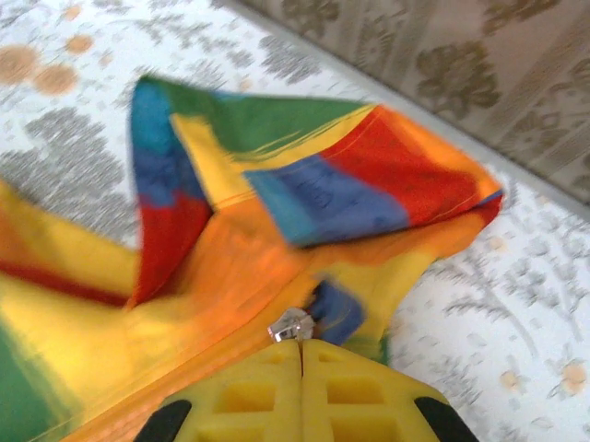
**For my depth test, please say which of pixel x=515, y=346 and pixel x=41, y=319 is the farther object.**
Pixel x=515, y=346 is further.

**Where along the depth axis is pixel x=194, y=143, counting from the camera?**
About 244 mm.

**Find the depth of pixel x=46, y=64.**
293 mm, roughly.

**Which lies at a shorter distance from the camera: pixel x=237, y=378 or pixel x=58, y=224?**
Pixel x=237, y=378, it seems.

